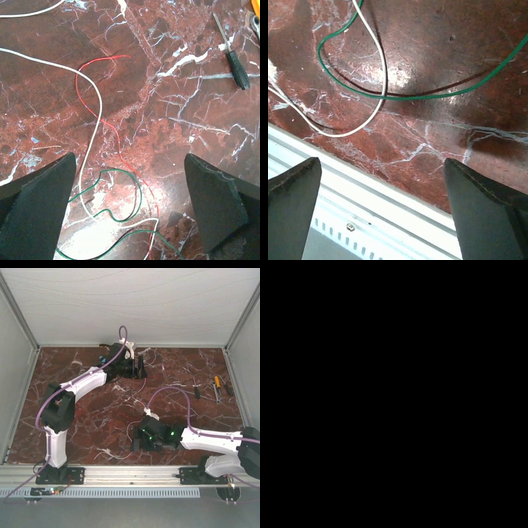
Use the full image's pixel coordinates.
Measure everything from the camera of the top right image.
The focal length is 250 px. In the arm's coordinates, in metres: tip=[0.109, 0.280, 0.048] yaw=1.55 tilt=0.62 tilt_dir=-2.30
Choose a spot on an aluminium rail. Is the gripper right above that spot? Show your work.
Aluminium rail: at (369, 199)
Going straight down, the gripper lands at: (401, 134)
Error right in the image ≈ -0.030 m
Error up in the image ≈ -0.078 m
Image right, in the arm's axes = (cos(yaw), sin(yaw)) = (cos(1.55), sin(1.55)) = (0.021, 1.000)
Image up, in the arm's axes = (-sin(yaw), cos(yaw)) = (-1.000, 0.021)
Move = error right * image right + error up * image up = -0.030 * (0.021, 1.000) + (-0.078) * (-1.000, 0.021) = (0.077, -0.032) m
New position = tip + move = (0.109, 0.280) + (0.077, -0.032) = (0.186, 0.248) m
Length of the move = sqrt(0.077^2 + (-0.032)^2) = 0.083 m
Lined up (within 0.02 m)? 0.083 >= 0.02, so no
